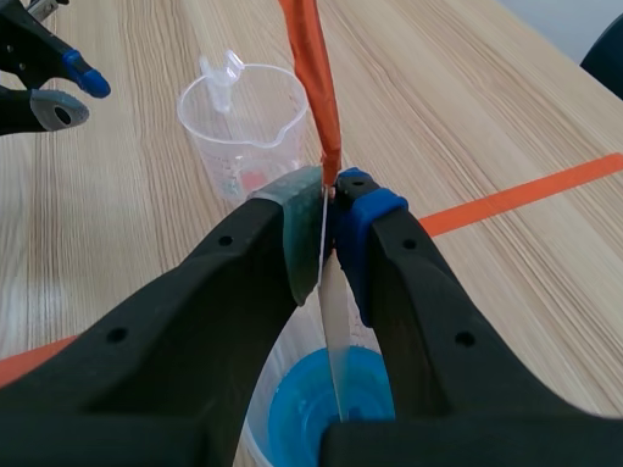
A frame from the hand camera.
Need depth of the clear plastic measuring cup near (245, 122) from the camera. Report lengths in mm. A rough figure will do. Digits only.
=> 402
